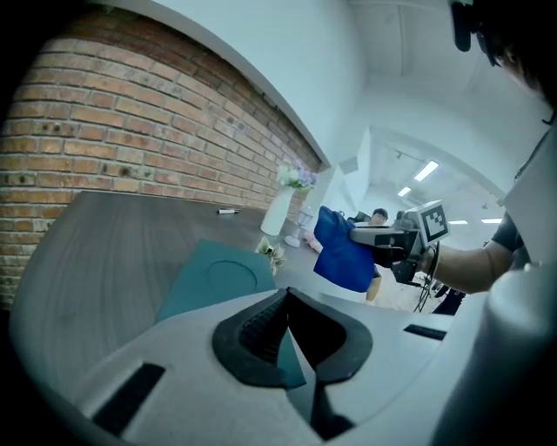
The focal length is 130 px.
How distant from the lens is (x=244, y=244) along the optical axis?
1.420 feet

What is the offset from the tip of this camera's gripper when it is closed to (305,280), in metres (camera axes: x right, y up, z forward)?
(0.069, -0.122, 0.268)

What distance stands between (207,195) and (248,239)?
380 mm

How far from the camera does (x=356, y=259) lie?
0.727 feet

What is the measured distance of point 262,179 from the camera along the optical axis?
88.9 centimetres

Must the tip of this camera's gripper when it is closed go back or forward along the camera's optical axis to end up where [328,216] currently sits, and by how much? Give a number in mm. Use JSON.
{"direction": "forward", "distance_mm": 135}

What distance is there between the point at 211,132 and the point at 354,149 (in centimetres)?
131.7

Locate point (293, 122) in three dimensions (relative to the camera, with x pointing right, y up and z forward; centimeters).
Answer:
(8.9, 68.0, 75.2)

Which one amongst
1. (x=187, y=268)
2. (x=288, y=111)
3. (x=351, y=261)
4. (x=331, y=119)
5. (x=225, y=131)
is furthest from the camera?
(x=331, y=119)

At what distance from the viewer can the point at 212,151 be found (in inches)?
21.75

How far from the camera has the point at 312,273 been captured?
427 mm

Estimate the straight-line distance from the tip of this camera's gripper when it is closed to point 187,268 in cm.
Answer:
15.3

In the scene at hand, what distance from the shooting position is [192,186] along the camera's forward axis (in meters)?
0.562

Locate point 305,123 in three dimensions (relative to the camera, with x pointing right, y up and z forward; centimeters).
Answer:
(16.0, 65.5, 72.8)

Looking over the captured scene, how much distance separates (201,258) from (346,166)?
163.6 cm

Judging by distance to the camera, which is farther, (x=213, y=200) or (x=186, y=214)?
(x=213, y=200)

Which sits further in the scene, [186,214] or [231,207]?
[231,207]

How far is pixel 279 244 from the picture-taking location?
0.548 metres

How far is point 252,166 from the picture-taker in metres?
0.778

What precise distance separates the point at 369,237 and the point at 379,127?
172.5cm

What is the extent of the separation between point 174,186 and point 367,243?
730 millimetres

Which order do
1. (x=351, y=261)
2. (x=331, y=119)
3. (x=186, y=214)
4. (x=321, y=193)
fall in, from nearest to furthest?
(x=351, y=261) → (x=186, y=214) → (x=331, y=119) → (x=321, y=193)

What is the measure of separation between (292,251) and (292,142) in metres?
0.842

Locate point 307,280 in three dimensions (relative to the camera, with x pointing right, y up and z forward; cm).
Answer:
(8.3, -17.6, 37.8)

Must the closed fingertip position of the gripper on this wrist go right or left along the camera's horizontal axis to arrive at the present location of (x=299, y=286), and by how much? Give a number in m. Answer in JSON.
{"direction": "right", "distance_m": 0.045}

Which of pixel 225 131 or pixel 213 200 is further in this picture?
pixel 213 200

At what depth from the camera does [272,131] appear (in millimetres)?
747
